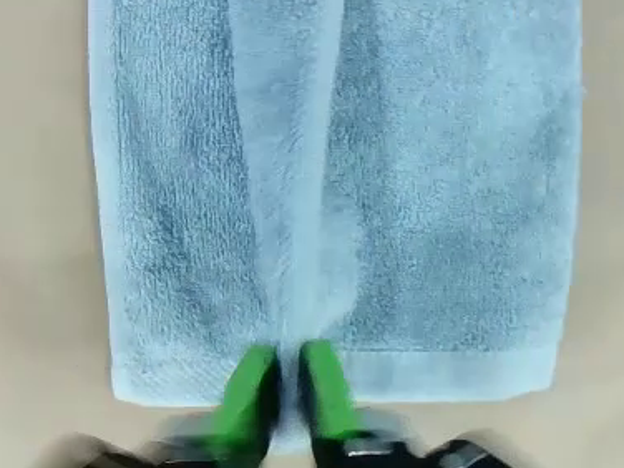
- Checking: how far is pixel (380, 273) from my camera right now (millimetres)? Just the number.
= 210
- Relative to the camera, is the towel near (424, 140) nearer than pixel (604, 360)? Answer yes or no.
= Yes.
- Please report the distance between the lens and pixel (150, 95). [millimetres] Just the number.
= 183
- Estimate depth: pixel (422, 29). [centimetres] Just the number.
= 19.5
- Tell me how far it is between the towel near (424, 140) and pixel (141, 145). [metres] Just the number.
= 0.095
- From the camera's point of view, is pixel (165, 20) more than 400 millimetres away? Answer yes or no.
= No.
